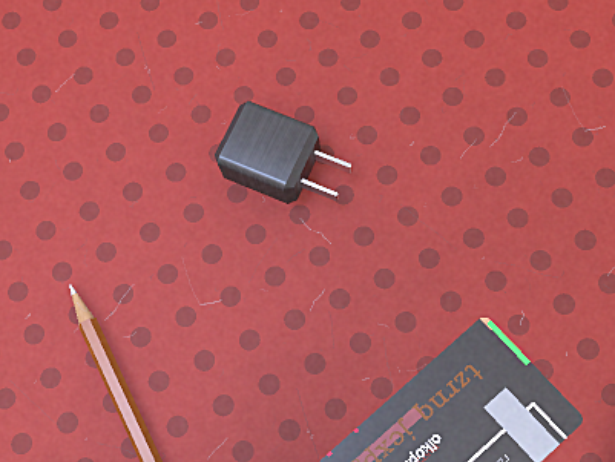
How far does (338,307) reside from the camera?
372mm

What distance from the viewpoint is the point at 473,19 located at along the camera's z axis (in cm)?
40.6

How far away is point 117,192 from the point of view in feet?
1.294

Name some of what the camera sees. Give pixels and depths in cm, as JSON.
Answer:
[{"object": "pencil", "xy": [131, 418], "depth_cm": 35.8}, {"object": "card", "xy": [450, 444], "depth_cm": 35.1}, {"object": "plug", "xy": [273, 154], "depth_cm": 37.3}]

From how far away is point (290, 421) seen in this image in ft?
1.179

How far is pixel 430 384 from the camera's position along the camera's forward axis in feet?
1.177

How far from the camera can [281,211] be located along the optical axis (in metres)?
0.386

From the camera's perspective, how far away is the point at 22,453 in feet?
1.194
